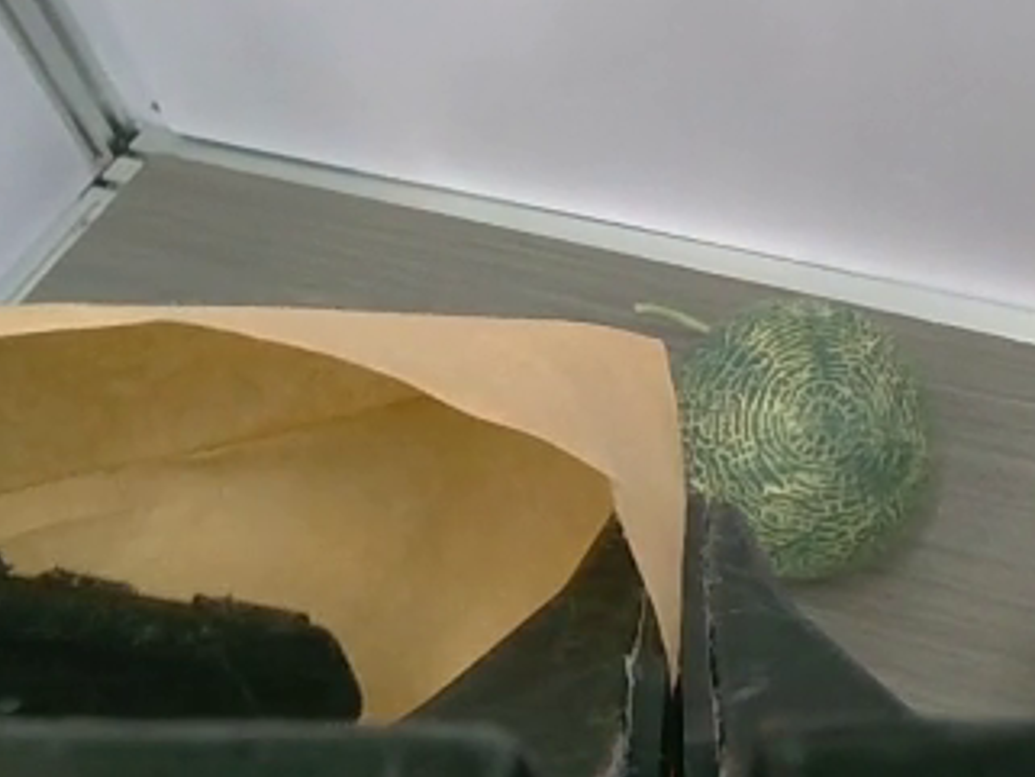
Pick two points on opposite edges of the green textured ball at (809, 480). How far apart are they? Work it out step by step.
Physical span: about 11.4 cm
Edge pixels: (791, 302), (820, 578)
Span in pixels = sqrt((820 - 791)^2 + (578 - 302)^2) = 278 px
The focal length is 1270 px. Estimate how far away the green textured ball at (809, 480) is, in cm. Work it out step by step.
Depth = focal length * physical span / span in pixels = 1270 * 11.4 / 278 = 52.1 cm
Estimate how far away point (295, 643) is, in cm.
13.7
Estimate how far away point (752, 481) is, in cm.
50.0
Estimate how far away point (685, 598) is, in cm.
10.9
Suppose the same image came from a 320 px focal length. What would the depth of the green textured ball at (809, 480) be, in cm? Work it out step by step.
Depth = focal length * physical span / span in pixels = 320 * 11.4 / 278 = 13.1 cm
